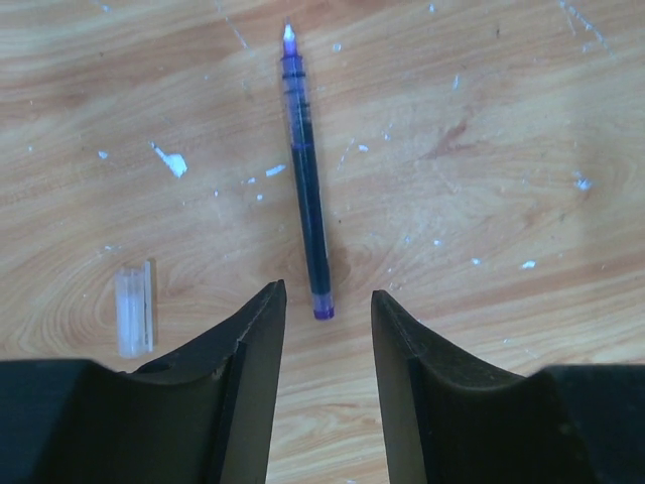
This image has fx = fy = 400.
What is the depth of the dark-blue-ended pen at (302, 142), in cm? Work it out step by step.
Actual size ≈ 12.1 cm
Edge pixels: (287, 22), (324, 318)
Size in pixels = √((324 - 287)² + (318 - 22)²) = 298 px
Depth = focal length · actual size / size in pixels = 400 · 12.1 / 298 = 16.2 cm
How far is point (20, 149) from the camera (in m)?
0.16
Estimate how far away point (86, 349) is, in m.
0.18
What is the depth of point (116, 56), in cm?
15.0
